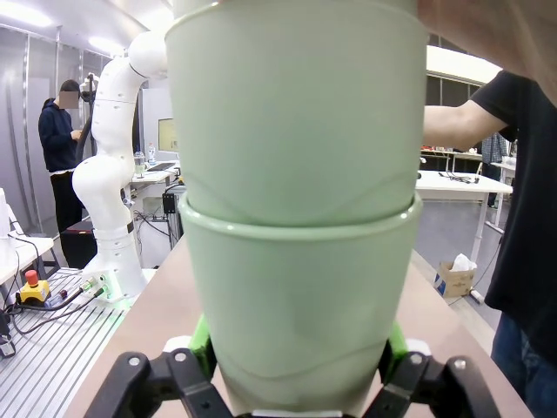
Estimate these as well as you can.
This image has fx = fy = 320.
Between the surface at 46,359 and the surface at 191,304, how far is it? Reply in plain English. About 16.1 inches apart.
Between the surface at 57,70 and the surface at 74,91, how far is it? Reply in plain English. About 78.0 inches apart.
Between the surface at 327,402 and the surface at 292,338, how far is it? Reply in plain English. About 1.2 inches apart.
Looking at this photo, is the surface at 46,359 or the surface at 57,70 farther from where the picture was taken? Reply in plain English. The surface at 57,70 is deeper.
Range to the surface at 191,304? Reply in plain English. About 21.9 inches from the camera.
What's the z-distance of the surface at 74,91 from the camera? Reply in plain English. About 78.0 inches.
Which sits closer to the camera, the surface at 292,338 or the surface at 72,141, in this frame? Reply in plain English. The surface at 292,338 is nearer.
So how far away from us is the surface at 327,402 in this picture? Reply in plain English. It's about 3.7 inches away.
